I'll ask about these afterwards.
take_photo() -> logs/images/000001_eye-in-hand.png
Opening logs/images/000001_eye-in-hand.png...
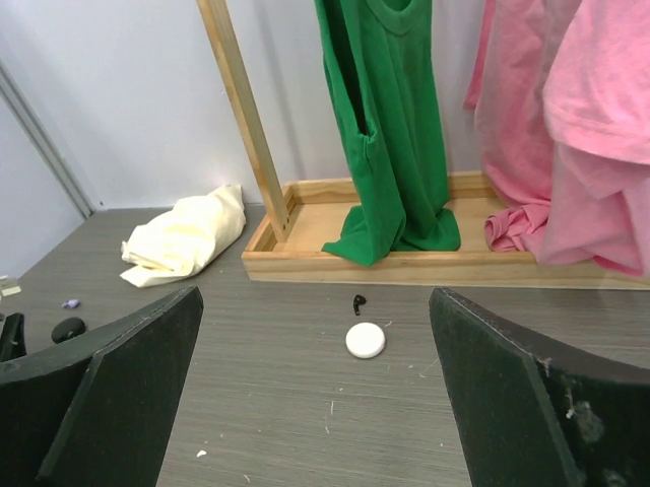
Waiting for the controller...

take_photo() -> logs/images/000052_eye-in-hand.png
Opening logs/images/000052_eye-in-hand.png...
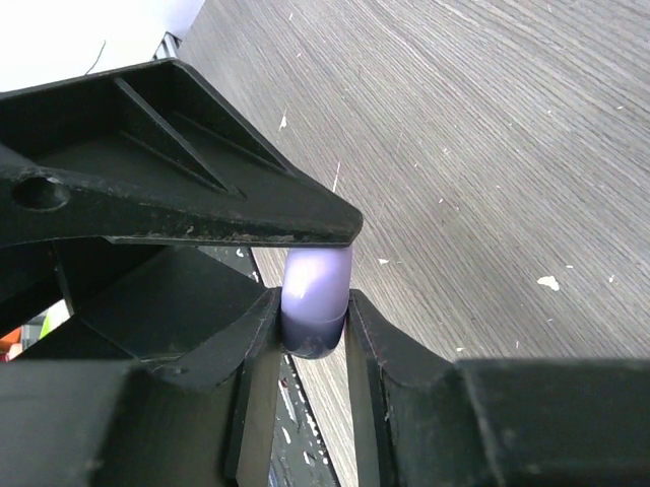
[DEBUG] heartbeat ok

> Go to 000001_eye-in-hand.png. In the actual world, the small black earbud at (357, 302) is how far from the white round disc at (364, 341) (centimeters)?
8.0
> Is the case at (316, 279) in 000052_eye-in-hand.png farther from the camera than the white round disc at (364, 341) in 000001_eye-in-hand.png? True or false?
False
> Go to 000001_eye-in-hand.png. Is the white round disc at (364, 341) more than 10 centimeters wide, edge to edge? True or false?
False
